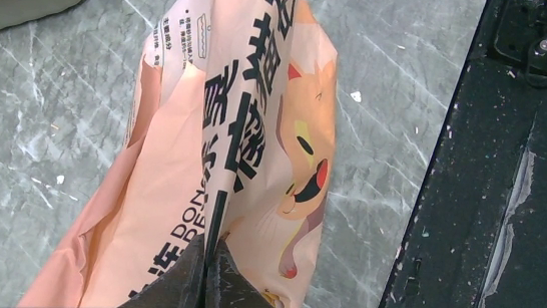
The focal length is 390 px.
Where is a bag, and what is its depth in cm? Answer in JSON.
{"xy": [224, 158], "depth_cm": 11.9}
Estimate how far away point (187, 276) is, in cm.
10.3
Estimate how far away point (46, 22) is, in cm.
33.3
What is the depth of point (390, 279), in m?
0.285
